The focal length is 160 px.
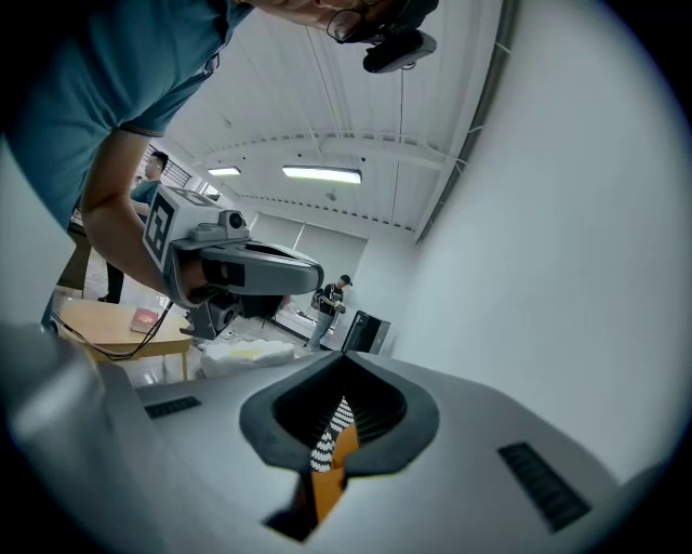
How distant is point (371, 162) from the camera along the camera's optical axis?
171.3 centimetres

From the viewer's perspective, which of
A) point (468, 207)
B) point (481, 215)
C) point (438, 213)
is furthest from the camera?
point (438, 213)

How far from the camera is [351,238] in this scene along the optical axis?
323.0 cm

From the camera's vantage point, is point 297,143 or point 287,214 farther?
point 287,214

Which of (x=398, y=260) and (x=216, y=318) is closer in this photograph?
(x=216, y=318)

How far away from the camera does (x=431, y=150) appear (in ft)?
3.96

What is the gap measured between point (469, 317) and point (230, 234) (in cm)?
86.9

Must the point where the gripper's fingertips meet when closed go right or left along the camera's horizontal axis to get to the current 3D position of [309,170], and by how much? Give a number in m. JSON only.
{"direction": "left", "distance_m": 0.431}

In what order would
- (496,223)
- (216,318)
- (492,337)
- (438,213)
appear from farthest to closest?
(438,213), (496,223), (492,337), (216,318)

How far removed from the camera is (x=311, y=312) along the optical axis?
3.17 metres

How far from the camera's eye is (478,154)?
0.81m

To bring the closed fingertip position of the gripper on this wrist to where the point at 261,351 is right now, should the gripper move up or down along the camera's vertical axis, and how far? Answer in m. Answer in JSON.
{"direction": "down", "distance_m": 0.512}

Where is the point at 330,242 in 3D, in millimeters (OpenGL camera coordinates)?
(-347, 680, -3327)

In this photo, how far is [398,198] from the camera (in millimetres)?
2172

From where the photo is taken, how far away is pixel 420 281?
2.03 m

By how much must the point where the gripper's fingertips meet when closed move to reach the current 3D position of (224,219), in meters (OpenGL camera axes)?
(-0.135, 0.119, -0.052)

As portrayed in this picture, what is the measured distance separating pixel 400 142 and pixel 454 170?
1.980 ft

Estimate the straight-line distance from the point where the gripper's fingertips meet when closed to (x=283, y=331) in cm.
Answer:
328.6

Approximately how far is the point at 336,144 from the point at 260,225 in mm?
3200

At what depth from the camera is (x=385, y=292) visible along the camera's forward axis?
276.9cm

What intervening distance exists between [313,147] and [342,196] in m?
1.11

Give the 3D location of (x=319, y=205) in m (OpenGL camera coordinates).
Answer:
(-0.567, 1.453, -3.184)

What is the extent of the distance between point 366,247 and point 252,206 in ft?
10.90

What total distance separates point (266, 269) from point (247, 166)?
3564mm

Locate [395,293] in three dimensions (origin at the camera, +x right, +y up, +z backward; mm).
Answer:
(817, -305, -2719)

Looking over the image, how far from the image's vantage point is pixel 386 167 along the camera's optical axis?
169.8 centimetres

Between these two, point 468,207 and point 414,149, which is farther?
point 414,149
